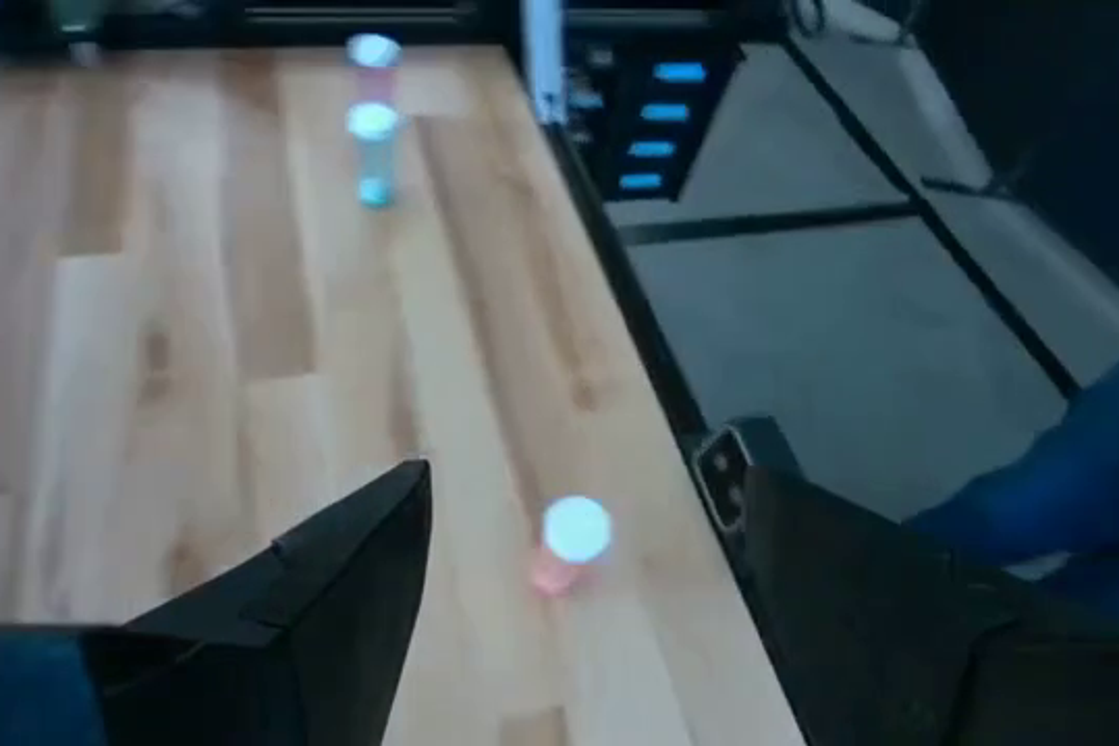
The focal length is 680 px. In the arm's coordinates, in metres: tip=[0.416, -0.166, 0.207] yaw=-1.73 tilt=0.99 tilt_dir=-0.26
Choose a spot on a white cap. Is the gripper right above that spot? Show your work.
White cap: pixel (580, 533)
Where the gripper would land: (484, 727)
Gap right in the picture ≈ 0.030 m
Gap up in the picture ≈ 0.063 m
Picture right, in the arm's axes = (cos(yaw), sin(yaw)) = (cos(-1.73), sin(-1.73)) = (-0.159, -0.987)
Picture up, in the arm's axes = (-sin(yaw), cos(yaw)) = (0.987, -0.159)
Move = gap right * picture right + gap up * picture up = 0.030 * (-0.159, -0.987) + 0.063 * (0.987, -0.159) = (0.057, -0.040) m
New position = tip + move = (0.416, -0.166) + (0.057, -0.040) = (0.473, -0.206) m
Distance to move = sqrt(0.057^2 + (-0.040)^2) = 0.070 m
Lined up (within 0.02 m)? 0.070 >= 0.02, so no
